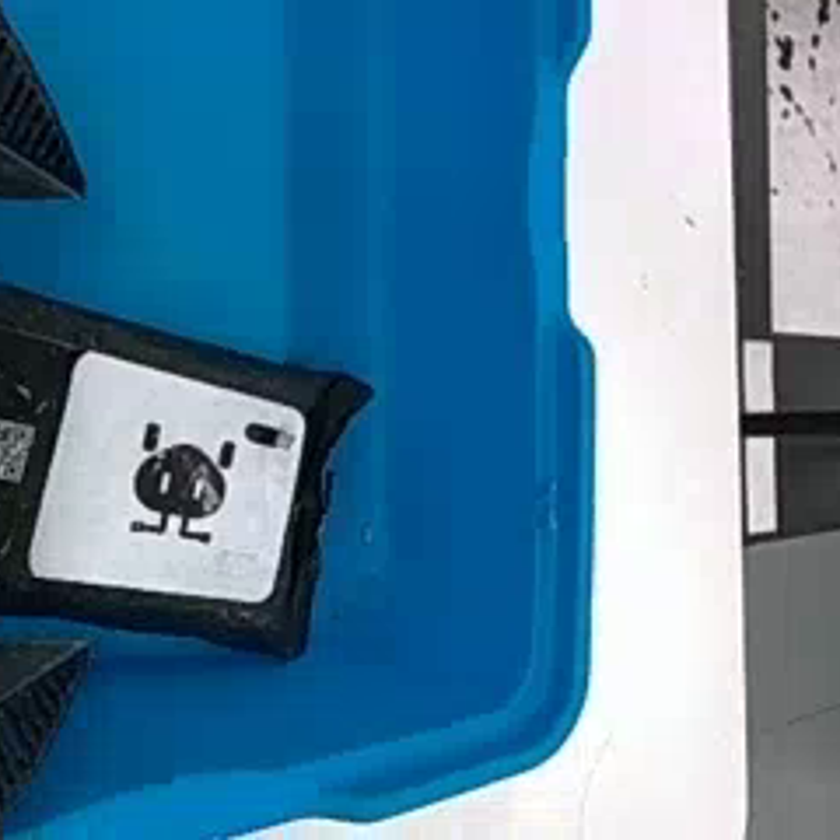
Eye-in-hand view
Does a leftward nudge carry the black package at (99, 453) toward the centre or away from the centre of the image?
away from the centre
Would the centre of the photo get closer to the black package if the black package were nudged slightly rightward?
yes
